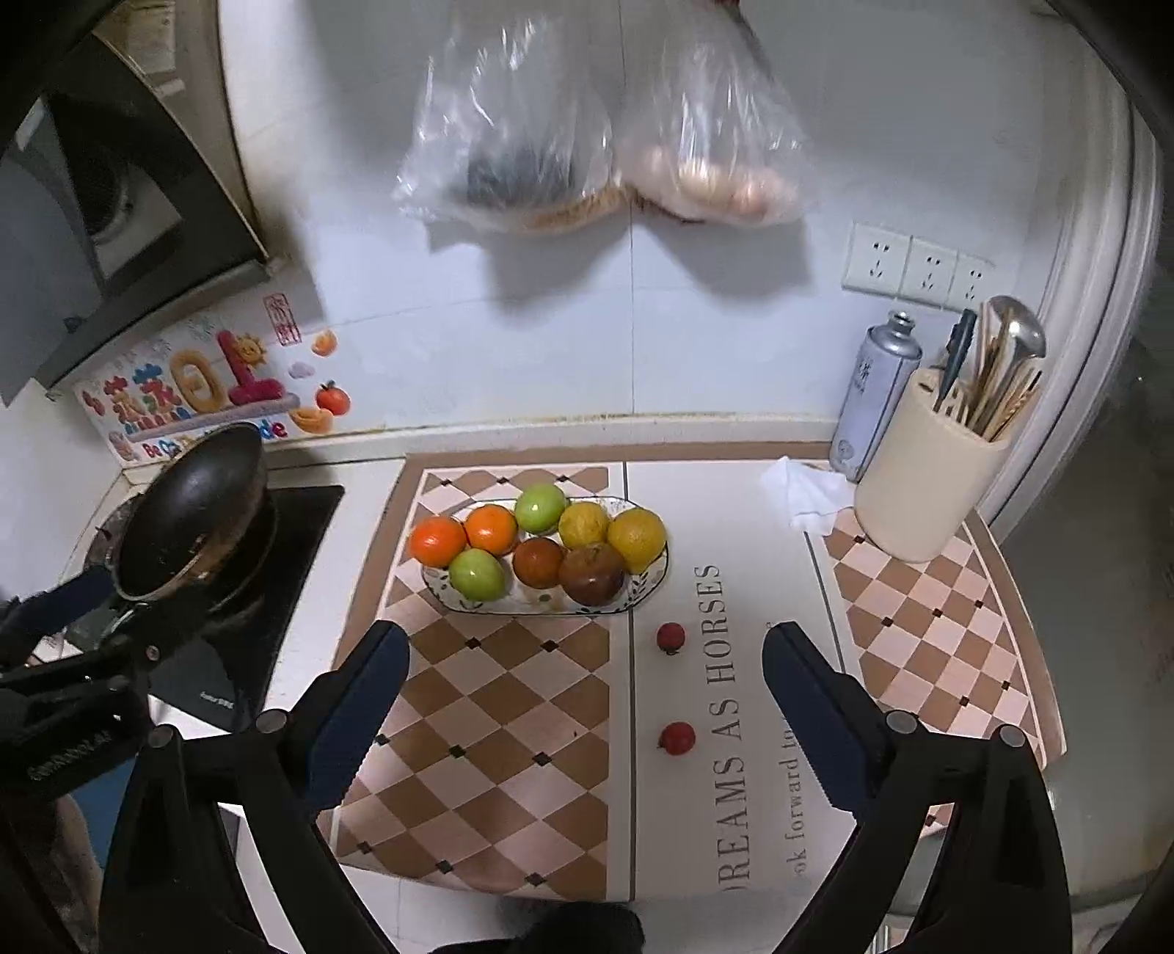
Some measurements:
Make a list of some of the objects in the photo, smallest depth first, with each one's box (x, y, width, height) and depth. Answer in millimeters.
red strawberry: [658, 722, 38, 34], 352 mm
beige utensil holder: [855, 370, 157, 194], 389 mm
red strawberry: [656, 622, 30, 33], 422 mm
silver spray can: [831, 311, 91, 171], 427 mm
brown round fruit: [559, 543, 68, 65], 429 mm
green apple: [448, 549, 58, 53], 448 mm
brown round fruit: [512, 537, 52, 52], 451 mm
yellow fruit: [608, 508, 59, 66], 456 mm
orange fruit: [409, 517, 58, 52], 460 mm
oval fruit plate: [421, 496, 247, 120], 475 mm
yellow fruit: [558, 501, 51, 48], 481 mm
orange fruit: [464, 504, 53, 53], 488 mm
green apple: [514, 484, 54, 50], 494 mm
white cloth: [760, 457, 95, 79], 540 mm

